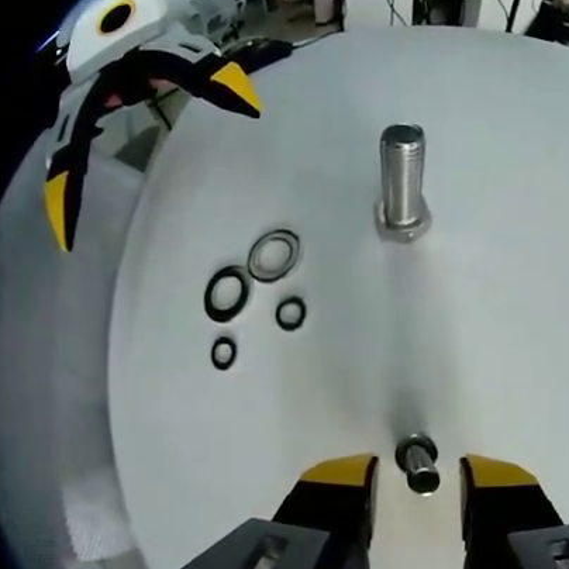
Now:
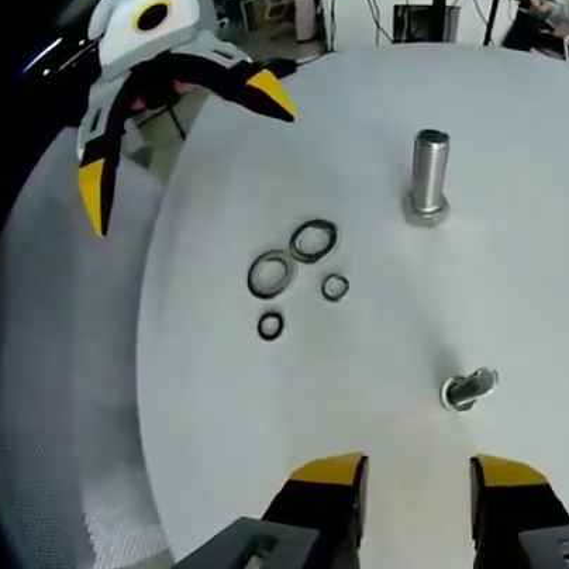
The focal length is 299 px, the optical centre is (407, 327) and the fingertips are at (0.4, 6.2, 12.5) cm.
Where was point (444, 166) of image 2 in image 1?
[421, 172]
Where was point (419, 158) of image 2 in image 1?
[387, 162]
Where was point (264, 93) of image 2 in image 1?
[228, 88]
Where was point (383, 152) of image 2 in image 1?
[363, 151]
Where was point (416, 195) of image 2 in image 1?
[388, 205]
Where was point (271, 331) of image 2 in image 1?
[224, 359]
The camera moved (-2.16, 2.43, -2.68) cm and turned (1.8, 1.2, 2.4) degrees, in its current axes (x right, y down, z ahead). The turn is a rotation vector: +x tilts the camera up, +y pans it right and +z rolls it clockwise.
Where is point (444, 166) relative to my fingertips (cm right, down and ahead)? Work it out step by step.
In image 1: (421, 172)
Lens distortion: too large to triangulate
Estimated depth ~ 15.4 cm
Right of the camera ~ 2.1 cm
Down from the camera ~ -9.2 cm
From the fingertips = (right, down, depth) - fingertips = (2.1, -9.2, 15.4) - (0.4, 6.2, 12.5) = (1.7, -15.4, 2.9) cm
Between the fingers? no
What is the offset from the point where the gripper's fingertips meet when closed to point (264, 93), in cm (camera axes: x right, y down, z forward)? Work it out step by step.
In image 1: (228, 88)
Lens distortion: too large to triangulate
Estimated depth ~ 13.5 cm
Right of the camera ~ -9.5 cm
Down from the camera ~ -15.5 cm
From the fingertips = (right, down, depth) - fingertips = (-9.5, -15.5, 13.5) - (0.4, 6.2, 12.5) = (-9.9, -21.7, 1.0) cm
Between the fingers? no
